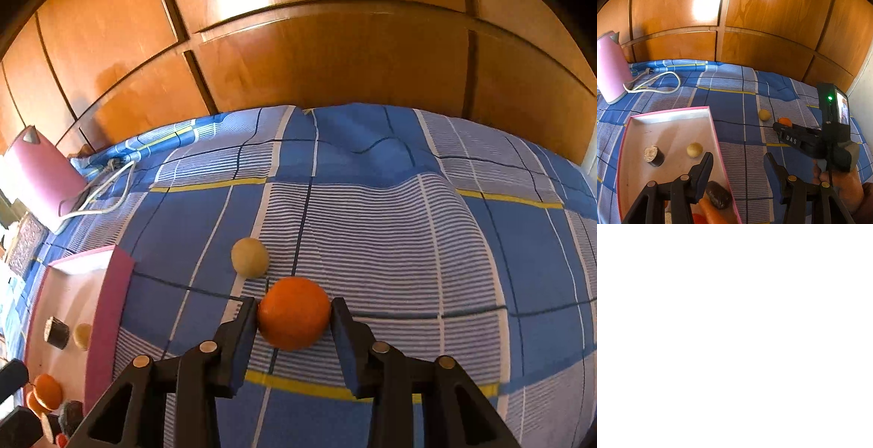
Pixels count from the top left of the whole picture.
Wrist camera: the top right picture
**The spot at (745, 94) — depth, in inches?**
About 12.9in

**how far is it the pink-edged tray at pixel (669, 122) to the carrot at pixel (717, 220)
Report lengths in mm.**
About 204mm

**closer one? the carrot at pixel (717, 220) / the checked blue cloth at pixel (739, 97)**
The carrot

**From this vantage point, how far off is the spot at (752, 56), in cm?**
About 40.7cm

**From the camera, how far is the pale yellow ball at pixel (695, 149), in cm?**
About 17.5cm

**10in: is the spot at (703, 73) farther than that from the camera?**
Yep

